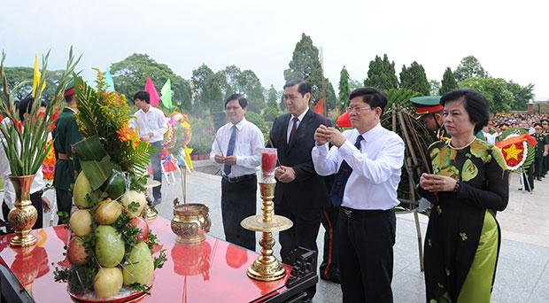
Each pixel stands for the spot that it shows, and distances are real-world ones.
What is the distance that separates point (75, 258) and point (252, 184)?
245 centimetres

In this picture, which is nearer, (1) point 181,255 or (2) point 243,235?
(1) point 181,255

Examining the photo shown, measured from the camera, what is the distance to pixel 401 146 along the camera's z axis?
2260mm

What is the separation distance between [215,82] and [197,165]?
8.66 meters

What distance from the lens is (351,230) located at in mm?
2273

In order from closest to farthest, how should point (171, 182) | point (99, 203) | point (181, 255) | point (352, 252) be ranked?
point (99, 203) → point (181, 255) → point (352, 252) → point (171, 182)

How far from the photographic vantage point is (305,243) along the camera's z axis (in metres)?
2.91

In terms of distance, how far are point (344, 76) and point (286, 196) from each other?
47.5ft

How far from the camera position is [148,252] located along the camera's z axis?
128cm

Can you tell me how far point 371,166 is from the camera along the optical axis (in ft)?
6.84

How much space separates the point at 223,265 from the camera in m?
1.75

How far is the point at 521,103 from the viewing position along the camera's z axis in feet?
150

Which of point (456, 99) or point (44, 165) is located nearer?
point (456, 99)

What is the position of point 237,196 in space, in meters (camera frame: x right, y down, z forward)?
(-0.39, 0.47, 3.58)

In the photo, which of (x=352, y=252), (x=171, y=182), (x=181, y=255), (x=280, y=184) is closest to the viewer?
(x=181, y=255)

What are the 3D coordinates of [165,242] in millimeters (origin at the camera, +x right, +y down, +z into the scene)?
(-685, 568, 2131)

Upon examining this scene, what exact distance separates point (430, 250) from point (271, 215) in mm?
1190

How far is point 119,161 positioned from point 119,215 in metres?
0.20

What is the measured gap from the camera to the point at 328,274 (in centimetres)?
329

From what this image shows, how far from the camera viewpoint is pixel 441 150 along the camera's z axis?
2.18 meters

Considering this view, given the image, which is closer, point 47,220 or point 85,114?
point 85,114

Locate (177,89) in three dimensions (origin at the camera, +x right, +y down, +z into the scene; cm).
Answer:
(-858, -552, 3009)

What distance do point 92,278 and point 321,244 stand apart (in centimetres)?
330
